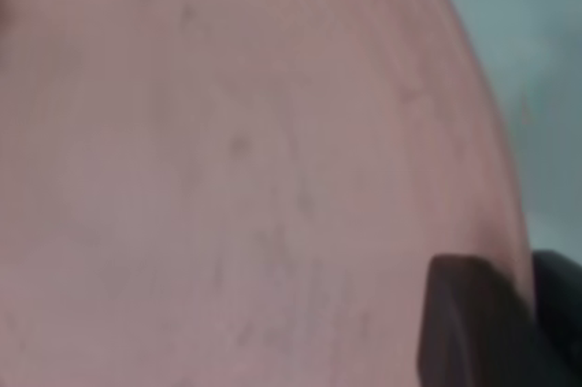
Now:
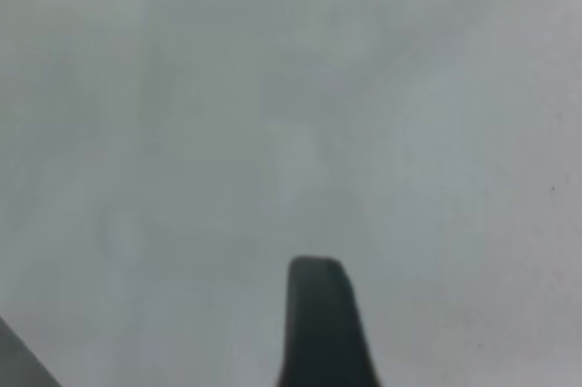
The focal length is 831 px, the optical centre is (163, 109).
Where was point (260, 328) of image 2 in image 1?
out of view
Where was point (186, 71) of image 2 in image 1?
out of view
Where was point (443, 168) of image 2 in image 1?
out of view
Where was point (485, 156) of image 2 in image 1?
out of view
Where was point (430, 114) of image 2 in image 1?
out of view
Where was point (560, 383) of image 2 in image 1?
out of view
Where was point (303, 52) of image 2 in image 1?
out of view
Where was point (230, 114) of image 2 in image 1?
out of view
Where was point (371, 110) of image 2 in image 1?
out of view
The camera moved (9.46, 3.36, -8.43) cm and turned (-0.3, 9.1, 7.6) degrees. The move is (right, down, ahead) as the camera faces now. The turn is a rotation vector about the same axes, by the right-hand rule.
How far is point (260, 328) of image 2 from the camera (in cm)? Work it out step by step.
In image 1: out of view, so can't triangulate
Depth: about 31.3 cm
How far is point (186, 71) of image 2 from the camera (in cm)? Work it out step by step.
In image 1: out of view, so can't triangulate
Depth: about 33.9 cm
